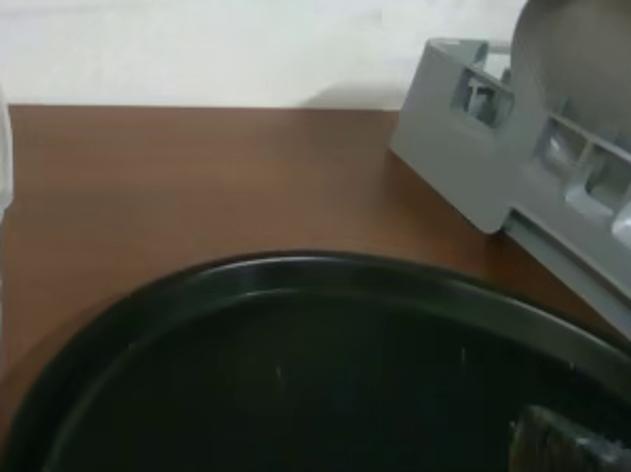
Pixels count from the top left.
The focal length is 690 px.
Query: Check which of the spot at pixel (155, 268) and the spot at pixel (387, 85) is farther from the camera.
(A) the spot at pixel (387, 85)
(B) the spot at pixel (155, 268)
Result: A
Query: Which has the larger distance to the camera, the spot at pixel (471, 325) or the spot at pixel (212, 352)?
(A) the spot at pixel (471, 325)
(B) the spot at pixel (212, 352)
Result: A
Query: For this image, determine the depth of the spot at pixel (245, 424).
(A) 21 inches
(B) 8 inches
(C) 13 inches
(D) 5 inches
Result: C
